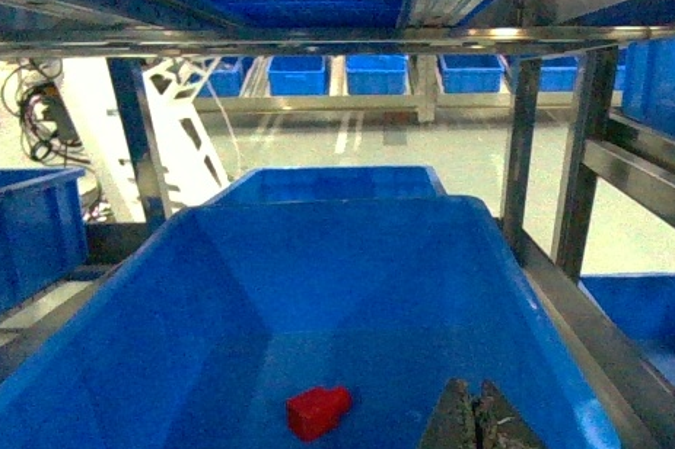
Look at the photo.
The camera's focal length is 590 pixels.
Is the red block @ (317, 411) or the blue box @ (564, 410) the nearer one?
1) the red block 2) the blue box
2
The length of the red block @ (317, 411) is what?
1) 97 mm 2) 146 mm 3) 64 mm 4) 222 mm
3
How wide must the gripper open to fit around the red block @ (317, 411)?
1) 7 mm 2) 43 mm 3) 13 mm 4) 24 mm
2
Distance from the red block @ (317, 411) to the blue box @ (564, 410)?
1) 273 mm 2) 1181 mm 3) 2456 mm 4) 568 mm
1
